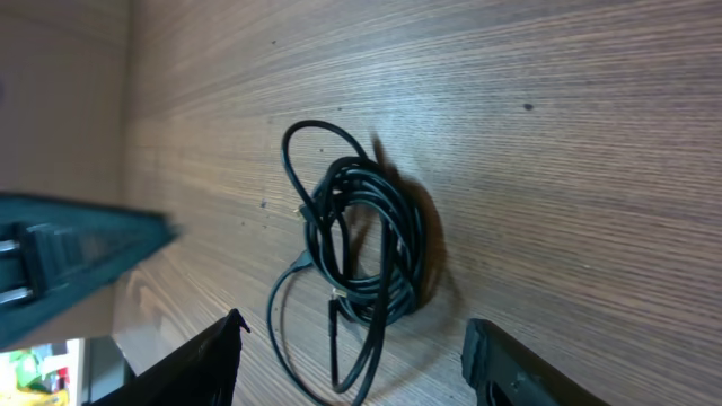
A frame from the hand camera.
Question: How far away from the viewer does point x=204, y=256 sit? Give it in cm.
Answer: Around 50.7 cm

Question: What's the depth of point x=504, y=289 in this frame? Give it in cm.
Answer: Around 21.6 cm

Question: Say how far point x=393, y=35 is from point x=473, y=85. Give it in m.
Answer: Around 0.084 m

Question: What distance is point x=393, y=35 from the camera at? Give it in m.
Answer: Around 0.279 m

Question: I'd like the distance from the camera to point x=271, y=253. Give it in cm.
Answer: Around 39.1 cm

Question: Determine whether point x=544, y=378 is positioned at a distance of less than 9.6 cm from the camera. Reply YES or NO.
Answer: YES

